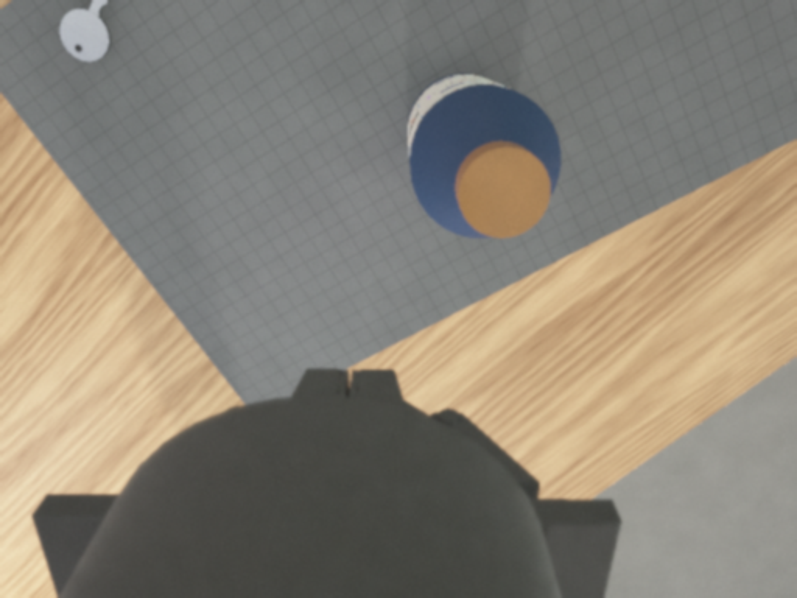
* **gripper lateral delta to the bottle:** Right: 4.2 centimeters
* **gripper lateral delta to the key:** Left: 15.5 centimeters
* **gripper lateral delta to the point at [411, 288]:** Right: 2.1 centimeters
* **gripper lateral delta to the point at [145, 295]:** Left: 15.0 centimeters
